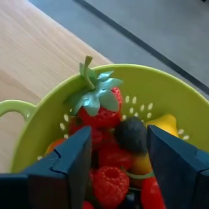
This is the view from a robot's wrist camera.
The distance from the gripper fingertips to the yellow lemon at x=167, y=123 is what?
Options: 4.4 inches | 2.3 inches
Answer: 2.3 inches
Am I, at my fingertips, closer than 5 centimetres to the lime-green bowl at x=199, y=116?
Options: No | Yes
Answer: No
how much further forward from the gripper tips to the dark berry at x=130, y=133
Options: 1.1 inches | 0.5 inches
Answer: 1.1 inches
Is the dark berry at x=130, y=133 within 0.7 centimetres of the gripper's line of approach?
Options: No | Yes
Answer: No
